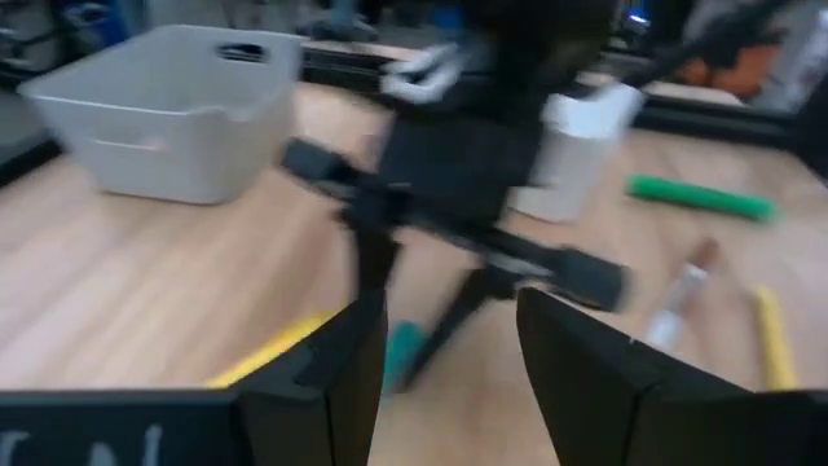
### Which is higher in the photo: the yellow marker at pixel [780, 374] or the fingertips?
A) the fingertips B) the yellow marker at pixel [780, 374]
A) the fingertips

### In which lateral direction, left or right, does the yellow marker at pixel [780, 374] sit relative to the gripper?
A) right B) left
A) right

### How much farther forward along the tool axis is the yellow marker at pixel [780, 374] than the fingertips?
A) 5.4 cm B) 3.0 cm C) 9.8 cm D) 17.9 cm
C) 9.8 cm

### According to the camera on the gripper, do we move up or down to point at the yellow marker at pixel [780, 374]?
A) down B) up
A) down

